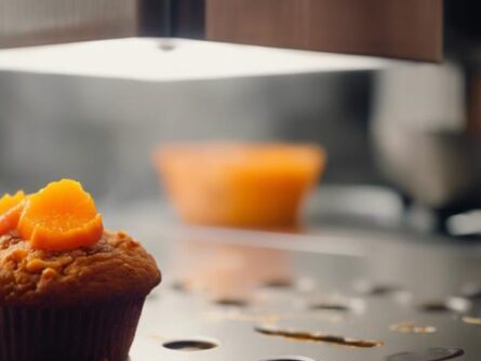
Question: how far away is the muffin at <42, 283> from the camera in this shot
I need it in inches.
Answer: 19.2

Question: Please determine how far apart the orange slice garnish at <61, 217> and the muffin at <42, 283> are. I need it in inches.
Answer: 1.0

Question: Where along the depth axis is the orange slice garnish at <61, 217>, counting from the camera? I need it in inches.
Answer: 19.8

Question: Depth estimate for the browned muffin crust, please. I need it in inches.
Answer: 19.4

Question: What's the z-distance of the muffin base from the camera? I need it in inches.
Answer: 19.3

